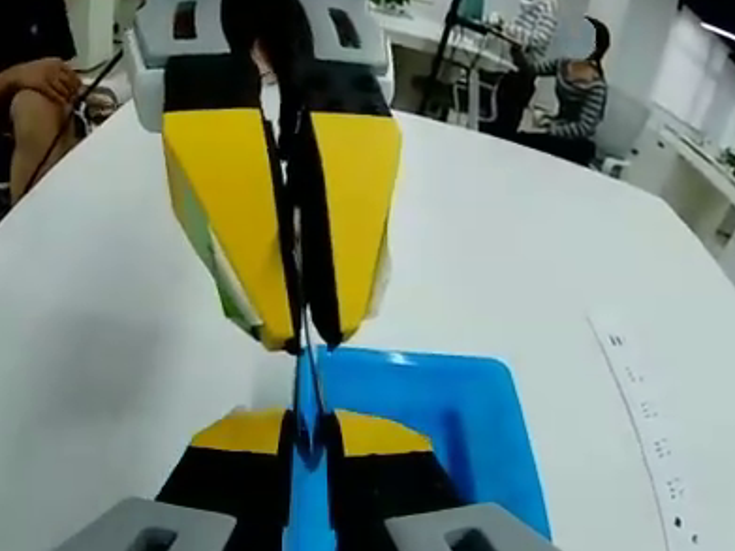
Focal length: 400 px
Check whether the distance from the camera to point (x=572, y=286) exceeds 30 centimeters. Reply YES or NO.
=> YES
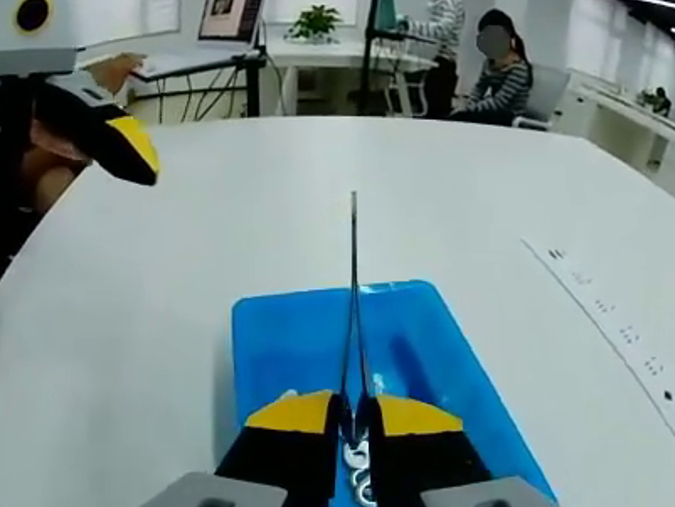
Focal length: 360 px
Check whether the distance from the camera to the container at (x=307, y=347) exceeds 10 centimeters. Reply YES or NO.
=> YES
